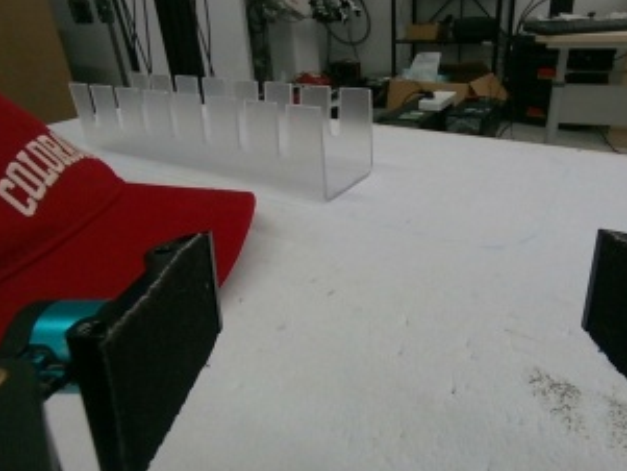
(1) For this image, determine the depth of point (x=478, y=311). A rough figure will do.
Solution: around 20 centimeters
(2) Does the camera see point (x=453, y=455) from a shorter distance than point (x=1, y=324)? Answer yes or no.
Solution: yes
(3) Checking: how far is point (x=503, y=372) from point (x=453, y=455)? A rough figure will do.
Solution: around 4 centimeters
(4) Estimate how far from the lens point (x=419, y=136) is. A rough figure will do.
Solution: around 44 centimeters
(5) How far away from the viewer does point (x=142, y=415) sit? A rough figure will do.
Solution: around 7 centimeters
(6) Please report the distance between the lens and point (x=503, y=372). A rough figure will do.
Solution: around 17 centimeters
(7) What's the depth of point (x=240, y=88) in this frame? A rough figure will do.
Solution: around 41 centimeters
